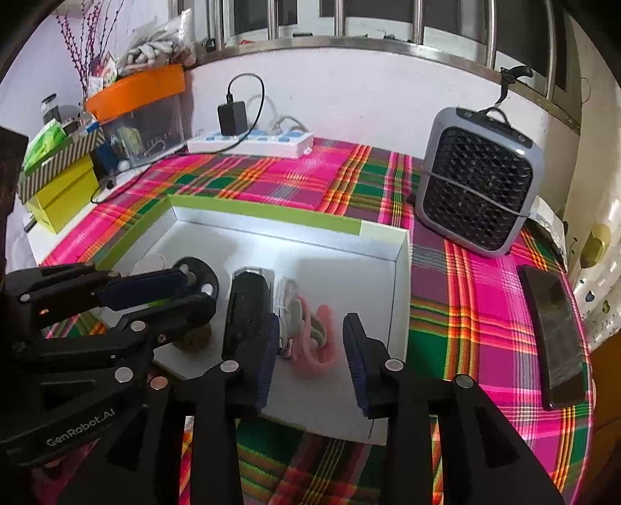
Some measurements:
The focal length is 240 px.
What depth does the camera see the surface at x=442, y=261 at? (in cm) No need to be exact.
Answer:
Looks like 20 cm.
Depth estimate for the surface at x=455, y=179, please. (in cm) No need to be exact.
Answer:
About 18 cm.
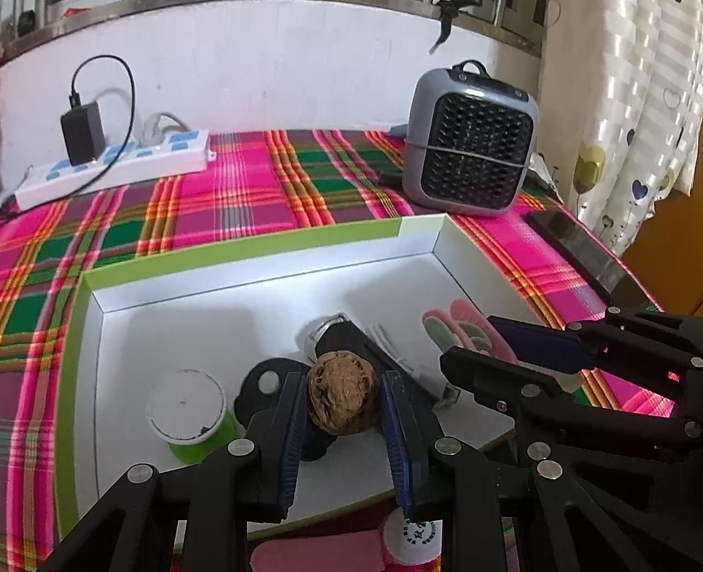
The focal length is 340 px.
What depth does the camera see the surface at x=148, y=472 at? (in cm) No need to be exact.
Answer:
Looks like 6 cm.
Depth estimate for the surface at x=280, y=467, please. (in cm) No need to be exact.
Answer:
About 7 cm.
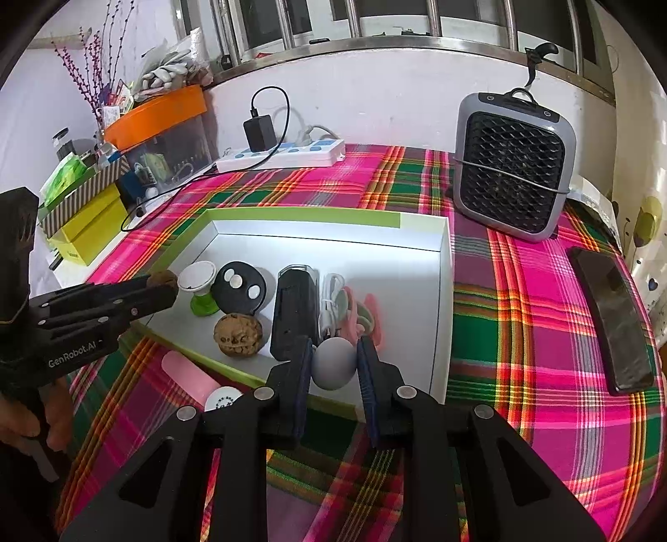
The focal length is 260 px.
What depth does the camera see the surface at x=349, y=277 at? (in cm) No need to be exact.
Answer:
Looks like 20 cm.
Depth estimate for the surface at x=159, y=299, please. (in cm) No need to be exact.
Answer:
About 15 cm.
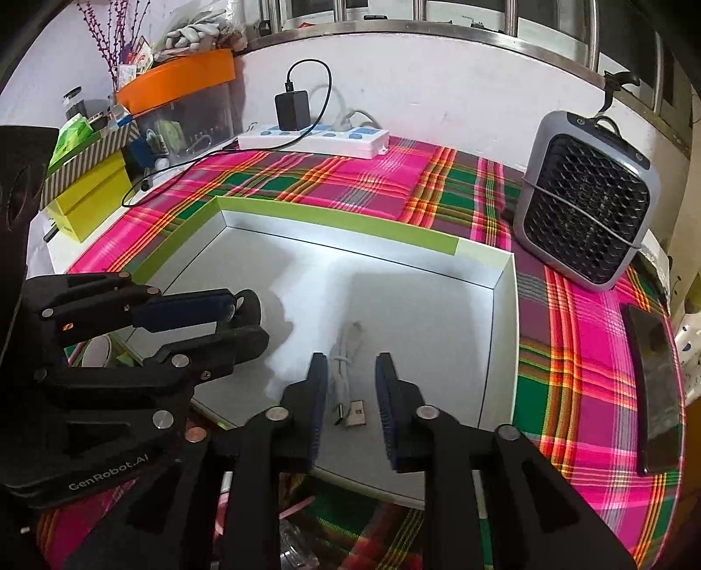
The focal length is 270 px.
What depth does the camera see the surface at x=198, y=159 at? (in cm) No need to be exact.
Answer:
Looks like 41 cm.
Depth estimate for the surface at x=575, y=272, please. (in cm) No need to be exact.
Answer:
About 16 cm.
